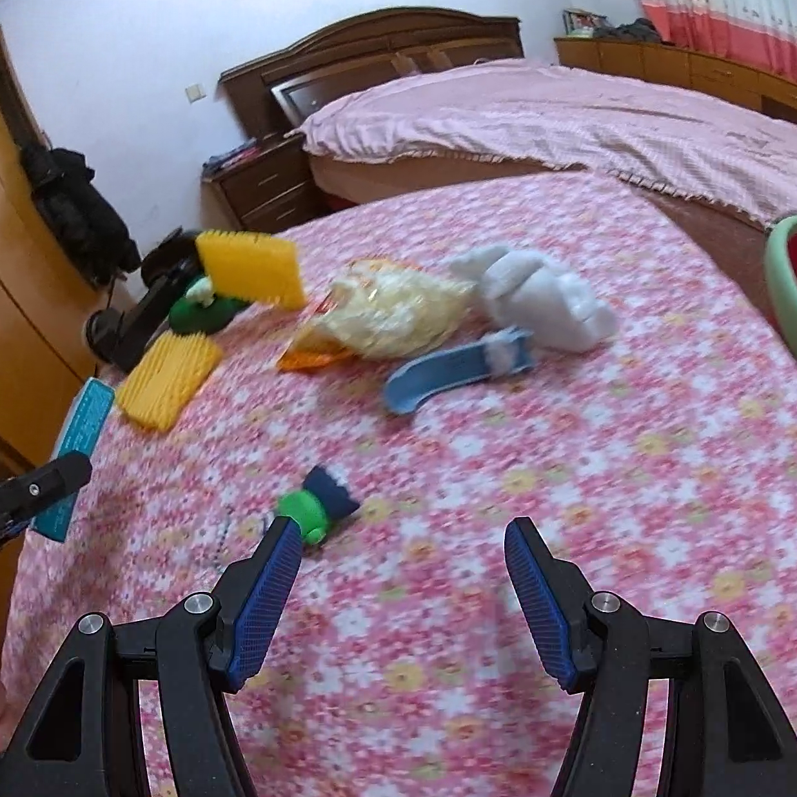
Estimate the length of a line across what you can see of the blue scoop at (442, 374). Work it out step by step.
True size ≈ 7.2 cm
Opposite edges: (382, 397), (528, 343)
Apparent size = √((528 − 382)² + (397 − 343)²) = 156 px
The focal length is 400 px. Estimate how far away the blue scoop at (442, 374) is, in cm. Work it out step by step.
Depth = focal length × true size ÷ apparent size = 400 × 7.2 ÷ 156 = 18.5 cm
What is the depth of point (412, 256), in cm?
28.2
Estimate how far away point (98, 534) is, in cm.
19.5
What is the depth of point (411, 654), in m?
0.122
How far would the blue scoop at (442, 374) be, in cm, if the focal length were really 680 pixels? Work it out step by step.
Depth = focal length × true size ÷ apparent size = 680 × 7.2 ÷ 156 = 31.4 cm
